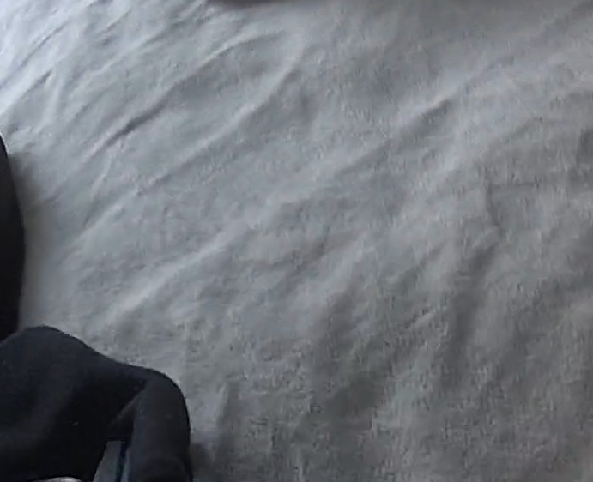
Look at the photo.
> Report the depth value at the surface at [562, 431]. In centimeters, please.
13.8 cm.
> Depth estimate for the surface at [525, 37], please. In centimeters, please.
22.7 cm.
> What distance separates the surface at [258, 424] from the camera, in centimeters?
17.1 cm.
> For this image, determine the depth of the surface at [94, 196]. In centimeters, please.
28.1 cm.
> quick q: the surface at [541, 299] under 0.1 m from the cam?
No.
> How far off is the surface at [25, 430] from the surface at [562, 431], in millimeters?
129 mm.
